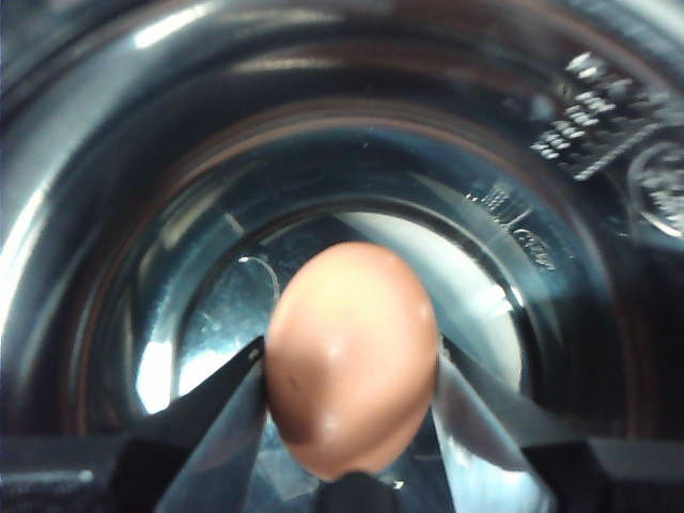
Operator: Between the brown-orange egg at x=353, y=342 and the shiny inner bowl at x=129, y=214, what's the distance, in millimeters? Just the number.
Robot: 90
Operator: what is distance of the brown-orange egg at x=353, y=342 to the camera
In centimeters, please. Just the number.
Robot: 10.3
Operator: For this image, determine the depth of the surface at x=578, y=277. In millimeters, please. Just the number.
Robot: 161
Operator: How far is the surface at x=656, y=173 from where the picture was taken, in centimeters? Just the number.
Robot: 12.1
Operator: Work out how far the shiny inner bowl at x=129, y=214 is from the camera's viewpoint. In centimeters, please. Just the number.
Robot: 15.0
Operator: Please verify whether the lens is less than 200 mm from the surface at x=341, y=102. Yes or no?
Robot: Yes.
